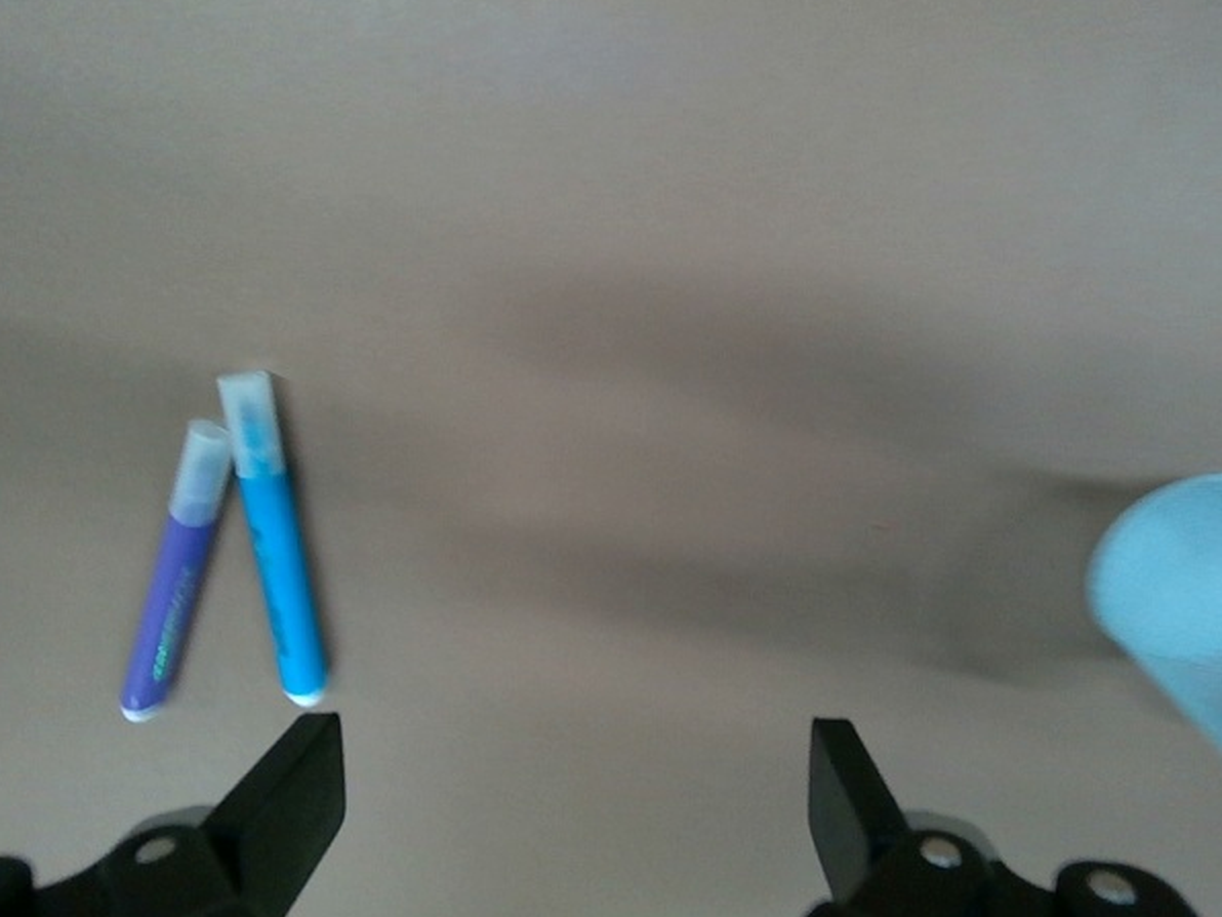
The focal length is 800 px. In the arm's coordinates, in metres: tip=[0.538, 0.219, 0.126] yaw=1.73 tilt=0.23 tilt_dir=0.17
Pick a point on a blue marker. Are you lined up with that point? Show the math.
Blue marker: at (271, 536)
Where the gripper would land: (603, 493)
Error right in the picture ≈ -0.116 m
Error up in the picture ≈ -0.011 m
Picture right, in the arm's axes = (cos(yaw), sin(yaw)) = (cos(1.73), sin(1.73)) = (-0.159, 0.987)
Picture up, in the arm's axes = (-sin(yaw), cos(yaw)) = (-0.987, -0.159)
Move = error right × picture right + error up × picture up = -0.116 × (-0.159, 0.987) + (-0.011) × (-0.987, -0.159) = (0.029, -0.113) m
New position = tip + move = (0.538, 0.219) + (0.029, -0.113) = (0.567, 0.106) m
Distance to move = √(0.029² + (-0.113)²) = 0.117 m
Lined up (within 0.02 m)? 0.117 ≥ 0.02, so no
